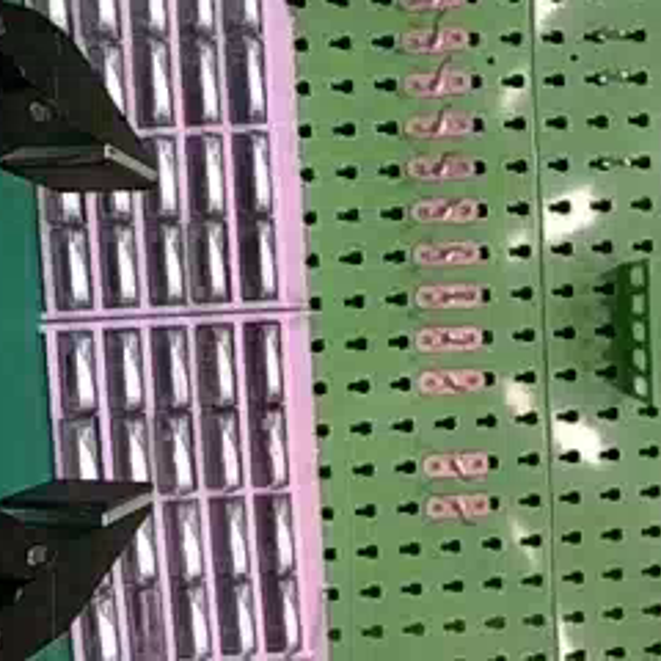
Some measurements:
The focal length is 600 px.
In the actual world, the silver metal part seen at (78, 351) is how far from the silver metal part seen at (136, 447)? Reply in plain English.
Straight line: 10.1 centimeters.

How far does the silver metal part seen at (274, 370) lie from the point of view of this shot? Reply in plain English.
Approximately 53.7 centimeters.

